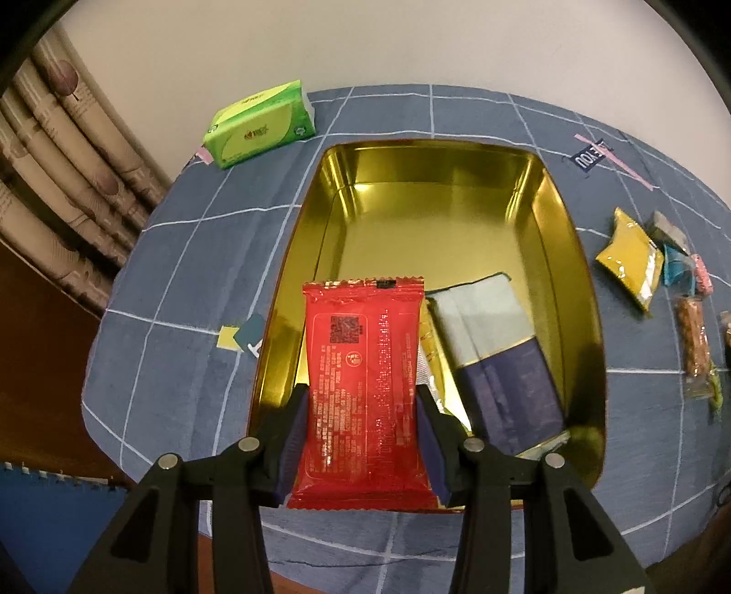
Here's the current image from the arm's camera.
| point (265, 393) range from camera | 13.1 cm. |
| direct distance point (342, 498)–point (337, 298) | 8.8 cm. |
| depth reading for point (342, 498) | 9.2 cm. |
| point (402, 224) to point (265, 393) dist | 15.7 cm. |
